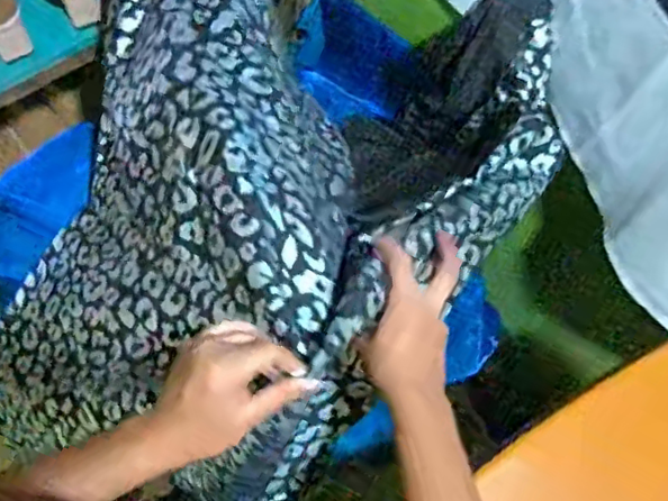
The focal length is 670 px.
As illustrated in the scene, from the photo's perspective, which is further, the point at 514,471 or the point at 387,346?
the point at 514,471

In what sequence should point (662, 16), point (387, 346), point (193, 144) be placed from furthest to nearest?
point (662, 16), point (193, 144), point (387, 346)

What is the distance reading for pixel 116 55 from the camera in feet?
2.285

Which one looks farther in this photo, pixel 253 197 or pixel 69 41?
pixel 69 41

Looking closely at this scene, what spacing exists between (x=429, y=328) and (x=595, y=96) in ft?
1.422

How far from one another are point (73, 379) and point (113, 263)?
0.425ft

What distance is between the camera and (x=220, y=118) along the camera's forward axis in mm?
571

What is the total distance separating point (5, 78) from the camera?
32.18 inches

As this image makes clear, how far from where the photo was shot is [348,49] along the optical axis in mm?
1140

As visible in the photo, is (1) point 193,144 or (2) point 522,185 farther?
(2) point 522,185

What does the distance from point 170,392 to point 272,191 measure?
0.194m

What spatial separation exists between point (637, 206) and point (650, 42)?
170mm

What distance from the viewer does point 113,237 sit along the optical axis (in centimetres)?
71.6

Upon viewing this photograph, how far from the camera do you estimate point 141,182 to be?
0.645 m

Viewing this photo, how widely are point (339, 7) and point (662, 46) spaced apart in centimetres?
54.8

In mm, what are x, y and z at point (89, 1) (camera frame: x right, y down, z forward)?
(-316, -316, 840)

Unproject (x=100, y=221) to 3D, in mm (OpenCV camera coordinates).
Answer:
(-276, -33, 754)

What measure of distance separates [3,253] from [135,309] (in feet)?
1.368

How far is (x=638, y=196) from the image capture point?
0.778 meters

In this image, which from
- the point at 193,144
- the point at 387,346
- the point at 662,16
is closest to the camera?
the point at 387,346

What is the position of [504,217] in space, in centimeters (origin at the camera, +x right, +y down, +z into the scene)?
(16.2, -3.0, 69.4)

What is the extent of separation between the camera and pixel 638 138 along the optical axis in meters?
0.765

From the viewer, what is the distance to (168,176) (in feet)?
1.965
